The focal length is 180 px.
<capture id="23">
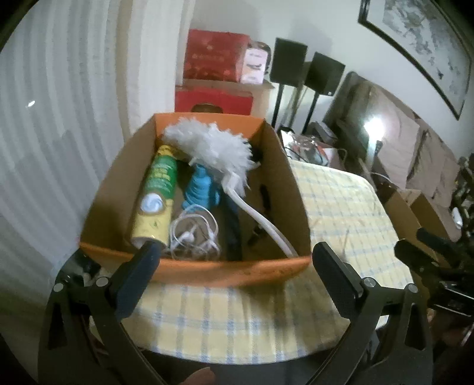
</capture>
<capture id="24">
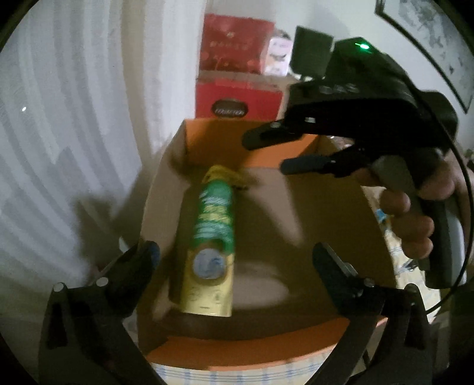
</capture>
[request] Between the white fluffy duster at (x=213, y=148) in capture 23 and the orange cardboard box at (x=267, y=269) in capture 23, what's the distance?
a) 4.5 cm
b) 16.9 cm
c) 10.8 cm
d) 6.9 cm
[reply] b
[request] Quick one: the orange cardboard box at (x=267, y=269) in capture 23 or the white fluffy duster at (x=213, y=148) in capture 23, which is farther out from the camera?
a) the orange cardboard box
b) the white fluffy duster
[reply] b
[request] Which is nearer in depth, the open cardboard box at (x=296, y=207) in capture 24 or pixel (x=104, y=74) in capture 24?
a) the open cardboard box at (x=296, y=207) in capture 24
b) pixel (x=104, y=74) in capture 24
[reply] b
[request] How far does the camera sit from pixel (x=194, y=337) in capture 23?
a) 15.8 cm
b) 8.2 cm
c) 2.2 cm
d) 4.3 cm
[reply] a
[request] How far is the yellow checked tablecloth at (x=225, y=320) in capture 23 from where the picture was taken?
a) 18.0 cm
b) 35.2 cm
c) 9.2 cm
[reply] a
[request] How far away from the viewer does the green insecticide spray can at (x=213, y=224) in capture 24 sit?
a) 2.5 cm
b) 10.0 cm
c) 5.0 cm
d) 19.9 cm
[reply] d
